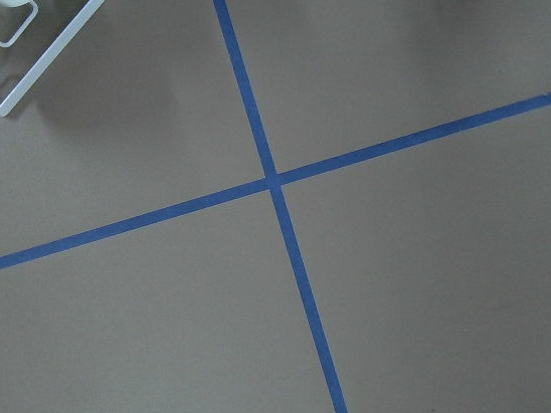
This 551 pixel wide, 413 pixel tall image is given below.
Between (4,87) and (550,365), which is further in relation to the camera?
(4,87)

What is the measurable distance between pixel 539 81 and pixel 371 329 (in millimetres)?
243

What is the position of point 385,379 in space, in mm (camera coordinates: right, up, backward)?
(91, -142, -382)

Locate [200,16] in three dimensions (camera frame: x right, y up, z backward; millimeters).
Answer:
(-62, 158, -393)

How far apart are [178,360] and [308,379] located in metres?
0.11

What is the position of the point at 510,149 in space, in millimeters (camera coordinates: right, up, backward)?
(191, 47, -377)

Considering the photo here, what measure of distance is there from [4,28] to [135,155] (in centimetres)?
15.3

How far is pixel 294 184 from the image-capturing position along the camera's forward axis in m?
0.39

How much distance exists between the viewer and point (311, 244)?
0.39m

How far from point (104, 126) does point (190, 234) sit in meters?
0.12

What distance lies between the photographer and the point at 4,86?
399 millimetres

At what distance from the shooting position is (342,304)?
0.38 m

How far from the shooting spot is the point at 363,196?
0.38 metres

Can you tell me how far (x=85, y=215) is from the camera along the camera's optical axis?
0.40 m

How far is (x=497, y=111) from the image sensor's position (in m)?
0.38

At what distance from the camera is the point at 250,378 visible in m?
0.39

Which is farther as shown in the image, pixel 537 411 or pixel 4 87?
pixel 4 87

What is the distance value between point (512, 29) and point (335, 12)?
0.14 metres

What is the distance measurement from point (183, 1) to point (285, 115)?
0.419ft

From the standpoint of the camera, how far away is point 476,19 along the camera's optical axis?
0.38 meters
